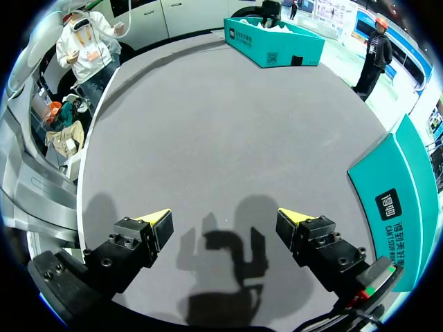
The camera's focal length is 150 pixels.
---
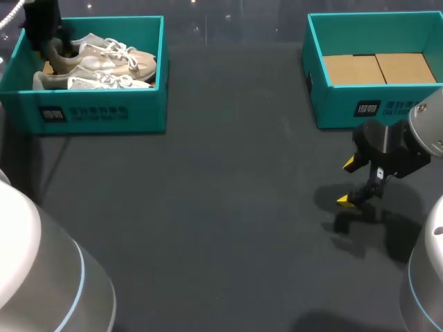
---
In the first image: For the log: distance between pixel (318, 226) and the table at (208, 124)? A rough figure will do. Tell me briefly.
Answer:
Straight-line distance, pixel (318, 226) to the table at (208, 124): 27 centimeters.
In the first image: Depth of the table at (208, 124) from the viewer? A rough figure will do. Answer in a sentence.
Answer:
The depth of the table at (208, 124) is 30 centimeters.
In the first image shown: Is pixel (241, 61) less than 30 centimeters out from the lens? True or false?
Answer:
False
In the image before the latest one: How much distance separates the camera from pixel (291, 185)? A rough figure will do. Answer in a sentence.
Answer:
The camera is separated from pixel (291, 185) by 23 centimeters.
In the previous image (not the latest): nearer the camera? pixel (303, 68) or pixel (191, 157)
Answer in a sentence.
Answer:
In the depth comparison of pixel (303, 68) and pixel (191, 157), the closer one is pixel (191, 157).
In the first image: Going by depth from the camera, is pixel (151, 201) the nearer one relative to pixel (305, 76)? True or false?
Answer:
True
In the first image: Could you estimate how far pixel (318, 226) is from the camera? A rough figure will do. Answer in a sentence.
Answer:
From the look of it, pixel (318, 226) is 7 centimeters from the camera.
